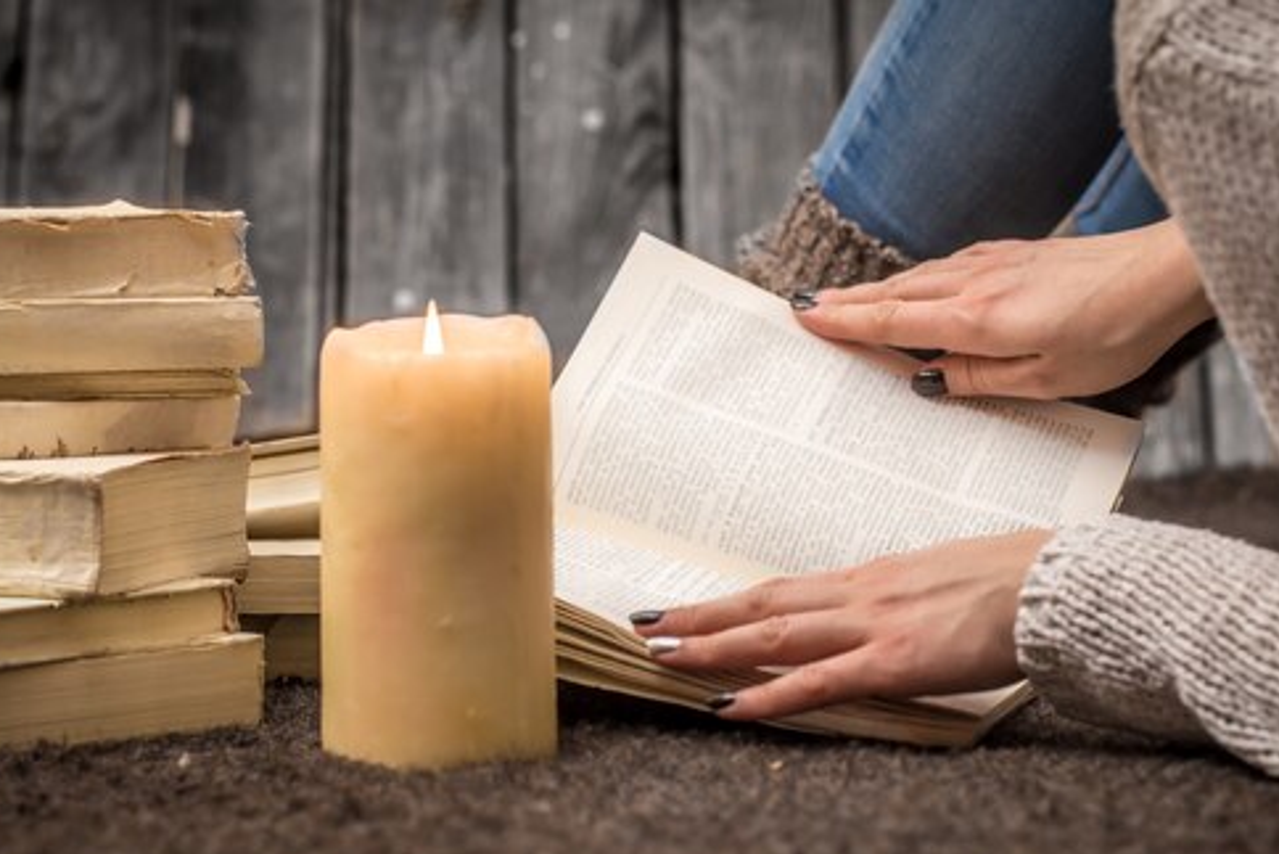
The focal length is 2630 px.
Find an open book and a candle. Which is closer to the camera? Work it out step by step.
Open book: at (778, 474), depth ≈ 102.7 cm
Candle: at (437, 543), depth ≈ 88.8 cm
Depths: 88.8 < 102.7
Closer: candle
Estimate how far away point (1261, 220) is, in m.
0.844
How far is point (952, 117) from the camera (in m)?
1.155
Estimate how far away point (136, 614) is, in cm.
94.7
